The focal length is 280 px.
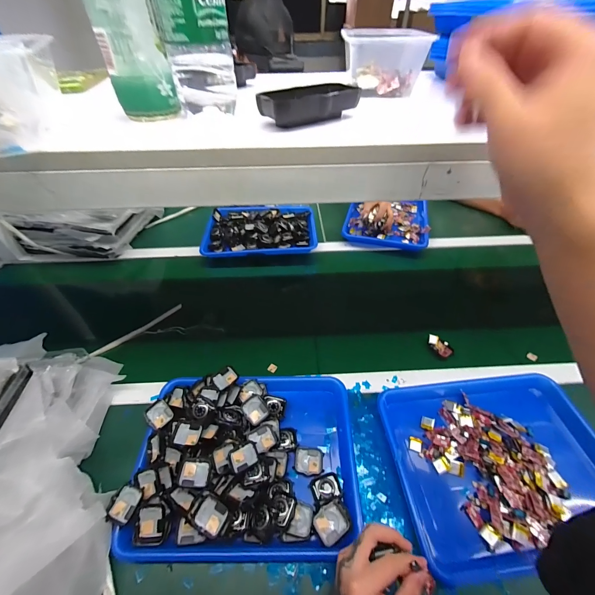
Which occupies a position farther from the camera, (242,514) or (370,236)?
(370,236)

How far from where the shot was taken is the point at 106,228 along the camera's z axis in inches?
29.06

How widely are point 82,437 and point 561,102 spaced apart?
0.604 m

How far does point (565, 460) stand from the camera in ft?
1.586

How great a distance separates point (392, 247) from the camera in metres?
0.818

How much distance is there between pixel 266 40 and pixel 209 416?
0.895 m

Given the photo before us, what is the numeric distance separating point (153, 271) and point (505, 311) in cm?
100.1

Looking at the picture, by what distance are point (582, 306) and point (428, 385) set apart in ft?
1.110

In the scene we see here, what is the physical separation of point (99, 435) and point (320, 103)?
59.0 centimetres

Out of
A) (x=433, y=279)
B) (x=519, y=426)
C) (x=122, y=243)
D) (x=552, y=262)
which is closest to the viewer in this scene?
(x=552, y=262)

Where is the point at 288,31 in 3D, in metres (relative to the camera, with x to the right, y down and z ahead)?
(-0.025, -0.710, 0.754)

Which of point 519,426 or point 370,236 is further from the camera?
point 370,236

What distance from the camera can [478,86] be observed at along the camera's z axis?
18.5 cm

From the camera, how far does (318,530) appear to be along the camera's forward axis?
37.2 cm

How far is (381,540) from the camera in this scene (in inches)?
12.34

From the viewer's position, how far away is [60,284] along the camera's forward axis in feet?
2.643

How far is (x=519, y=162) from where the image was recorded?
184 millimetres

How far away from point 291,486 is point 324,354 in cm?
24.5

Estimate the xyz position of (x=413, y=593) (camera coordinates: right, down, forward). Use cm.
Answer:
(11.6, 29.6, 28.2)

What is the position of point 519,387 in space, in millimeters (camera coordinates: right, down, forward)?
(424, 173, 541)

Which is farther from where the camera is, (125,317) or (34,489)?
(125,317)

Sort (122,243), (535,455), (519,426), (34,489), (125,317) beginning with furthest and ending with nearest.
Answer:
(125,317) > (122,243) > (519,426) > (535,455) > (34,489)

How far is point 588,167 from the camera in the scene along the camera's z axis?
0.545 ft
